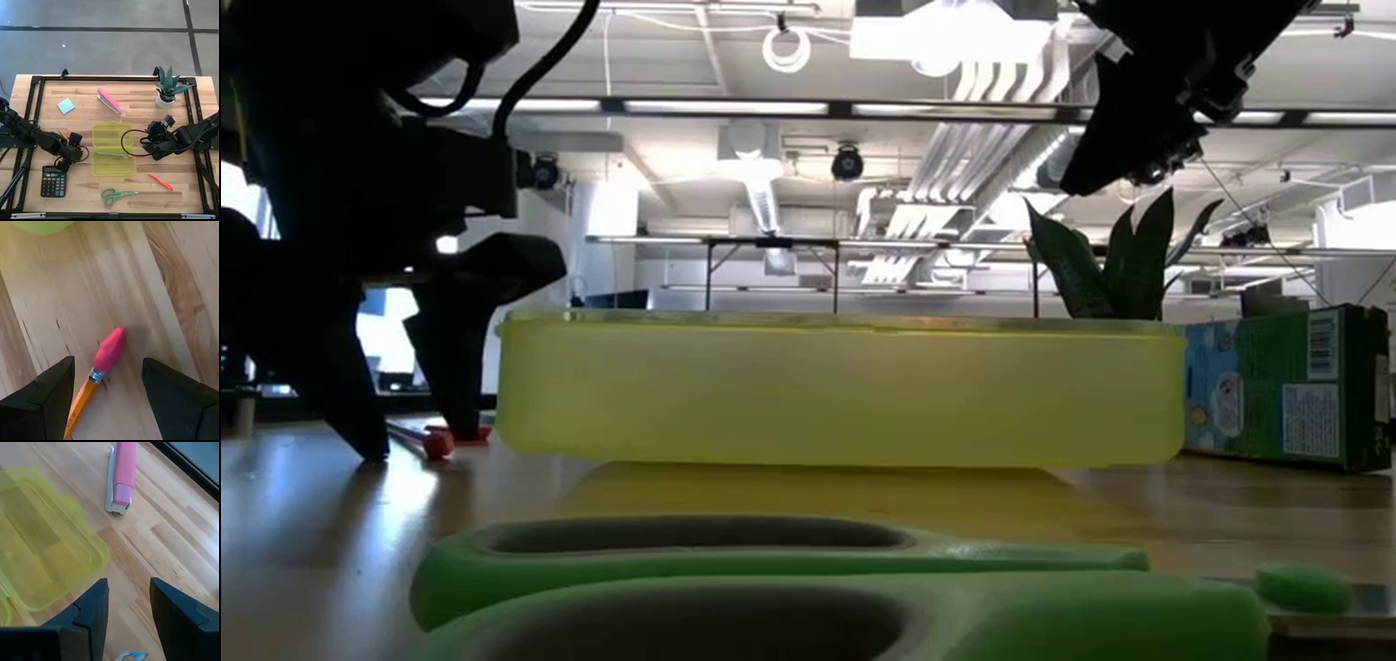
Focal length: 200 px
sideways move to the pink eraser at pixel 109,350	Left 3 millimeters
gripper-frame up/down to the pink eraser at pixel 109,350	Up 12 millimeters
